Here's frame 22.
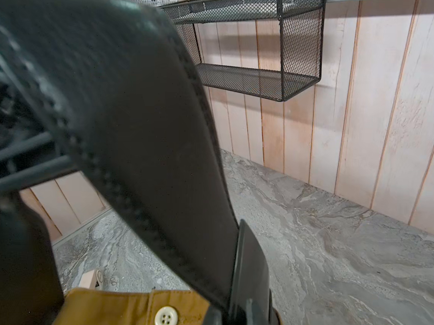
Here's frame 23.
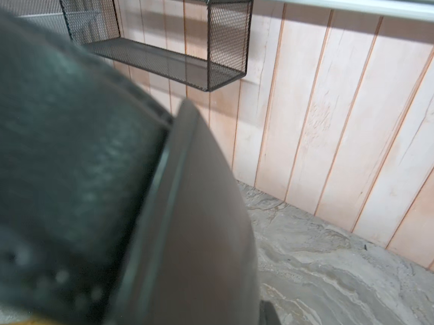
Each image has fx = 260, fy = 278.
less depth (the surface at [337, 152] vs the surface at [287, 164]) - the surface at [337, 152]
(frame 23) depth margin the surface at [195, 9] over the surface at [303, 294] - 11.2 centimeters
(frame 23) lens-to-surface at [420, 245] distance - 41.8 centimeters
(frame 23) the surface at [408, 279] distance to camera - 40.3 centimeters
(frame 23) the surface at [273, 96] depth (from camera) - 48.0 centimeters
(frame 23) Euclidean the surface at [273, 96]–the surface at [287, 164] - 13.5 centimeters
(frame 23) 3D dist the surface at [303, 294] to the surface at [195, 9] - 51.4 centimeters
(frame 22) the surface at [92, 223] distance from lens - 65.1 centimeters
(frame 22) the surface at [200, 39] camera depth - 67.4 centimeters
